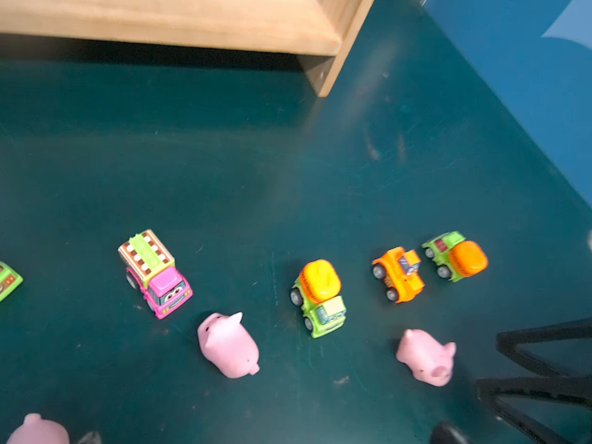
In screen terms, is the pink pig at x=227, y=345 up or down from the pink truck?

Down.

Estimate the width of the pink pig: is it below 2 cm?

No.

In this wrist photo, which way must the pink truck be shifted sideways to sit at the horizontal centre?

Right.

